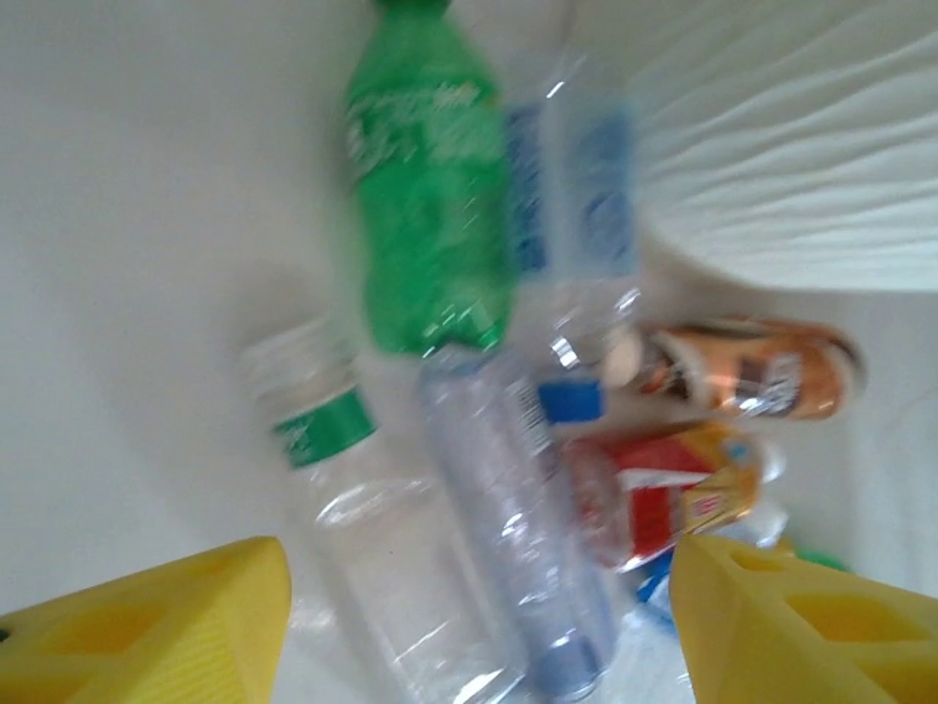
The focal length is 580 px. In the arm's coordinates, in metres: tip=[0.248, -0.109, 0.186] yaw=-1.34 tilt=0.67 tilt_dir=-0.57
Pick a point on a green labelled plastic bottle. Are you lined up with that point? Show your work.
Green labelled plastic bottle: pixel (425, 110)
Where the gripper would land if lowered vertically: (300, 449)
Gap right in the image ~ 0.039 m
Gap up in the image ~ 0.120 m
Image right, in the arm's axes = (cos(yaw), sin(yaw)) = (cos(-1.34), sin(-1.34)) = (0.229, -0.973)
Image up, in the arm's axes = (-sin(yaw), cos(yaw)) = (0.973, 0.229)
Move = gap right * image right + gap up * image up = 0.039 * (0.229, -0.973) + 0.120 * (0.973, 0.229) = (0.126, -0.010) m
New position = tip + move = (0.248, -0.109) + (0.126, -0.010) = (0.374, -0.119) m
Distance to move = sqrt(0.126**2 + (-0.010)**2) = 0.126 m
Lined up (within 0.02 m)? 0.126 >= 0.02, so no
